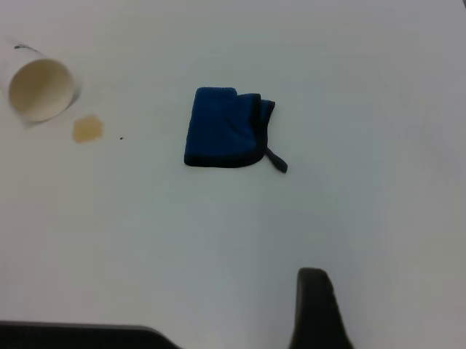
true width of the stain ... 4.1 centimetres
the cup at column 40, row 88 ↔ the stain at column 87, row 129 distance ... 8.7 centimetres
